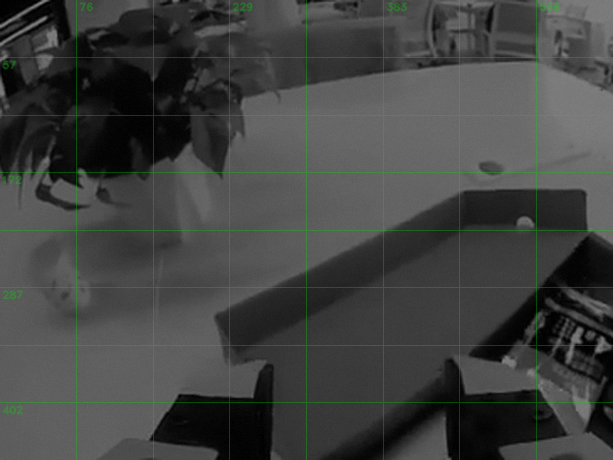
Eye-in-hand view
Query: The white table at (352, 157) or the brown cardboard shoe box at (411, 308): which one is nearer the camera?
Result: The brown cardboard shoe box.
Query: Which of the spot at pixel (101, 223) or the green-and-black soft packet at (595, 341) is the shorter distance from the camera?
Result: The green-and-black soft packet at (595, 341).
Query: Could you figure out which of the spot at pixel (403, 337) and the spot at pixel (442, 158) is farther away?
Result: The spot at pixel (442, 158).
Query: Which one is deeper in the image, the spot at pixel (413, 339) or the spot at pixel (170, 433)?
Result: The spot at pixel (413, 339).
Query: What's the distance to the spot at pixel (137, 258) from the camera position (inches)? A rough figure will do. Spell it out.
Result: Eighteen inches.
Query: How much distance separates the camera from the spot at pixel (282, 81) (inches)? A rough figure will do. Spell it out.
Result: Forty-one inches.
